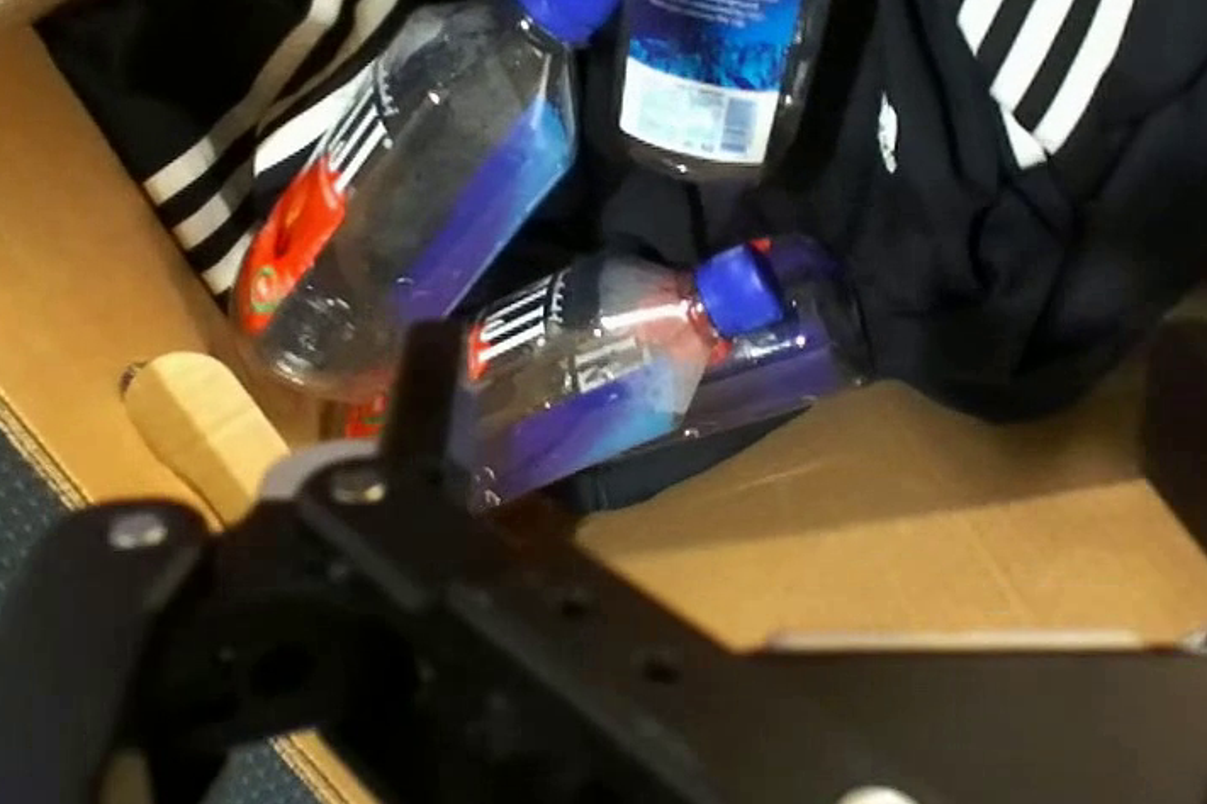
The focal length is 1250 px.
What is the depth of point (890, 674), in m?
0.095
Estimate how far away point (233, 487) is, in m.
0.378
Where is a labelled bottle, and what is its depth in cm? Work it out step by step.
Position in the image: (639, 355)
Endpoints: (618, 257), (675, 440)
Apparent span = √((675 - 618)² + (440 - 257)²) = 192 px
Real span ≈ 7.3 cm
Distance = focal length · real span / apparent span = 1250 · 7.3 / 192 = 47.5 cm
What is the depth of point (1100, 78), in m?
0.394
